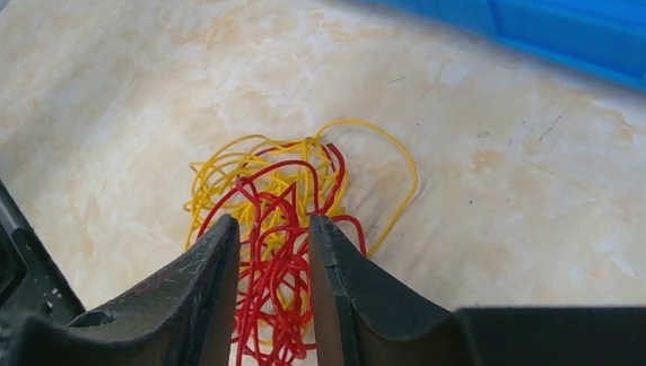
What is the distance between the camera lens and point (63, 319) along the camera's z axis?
31.4 centimetres

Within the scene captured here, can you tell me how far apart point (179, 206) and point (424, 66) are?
17.6cm

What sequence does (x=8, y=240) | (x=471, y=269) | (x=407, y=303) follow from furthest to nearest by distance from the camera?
(x=8, y=240)
(x=471, y=269)
(x=407, y=303)

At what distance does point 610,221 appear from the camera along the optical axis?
215 mm

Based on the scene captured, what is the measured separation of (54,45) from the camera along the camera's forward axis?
0.464 metres

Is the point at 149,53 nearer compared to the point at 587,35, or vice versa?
the point at 587,35

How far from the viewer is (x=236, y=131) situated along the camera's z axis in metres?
0.320

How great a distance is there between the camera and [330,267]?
100 mm

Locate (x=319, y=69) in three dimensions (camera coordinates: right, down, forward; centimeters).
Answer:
(-0.3, -7.3, 31.3)

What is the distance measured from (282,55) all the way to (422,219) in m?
0.154

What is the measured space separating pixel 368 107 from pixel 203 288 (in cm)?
21.2

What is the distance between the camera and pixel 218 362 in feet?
0.317

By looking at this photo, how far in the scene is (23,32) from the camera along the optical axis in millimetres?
505

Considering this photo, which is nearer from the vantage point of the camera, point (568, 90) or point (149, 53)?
point (568, 90)

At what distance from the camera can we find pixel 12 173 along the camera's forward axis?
40.6 cm

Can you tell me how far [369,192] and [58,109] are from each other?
31.1 cm

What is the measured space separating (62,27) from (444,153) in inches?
16.47

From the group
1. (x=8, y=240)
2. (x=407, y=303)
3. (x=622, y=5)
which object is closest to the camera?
(x=407, y=303)

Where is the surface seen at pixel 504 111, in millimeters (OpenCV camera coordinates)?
(91, -37, 253)

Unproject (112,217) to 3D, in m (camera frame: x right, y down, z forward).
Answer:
(-0.149, 0.024, 0.335)

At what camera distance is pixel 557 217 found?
224mm

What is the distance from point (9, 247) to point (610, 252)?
38.5 cm
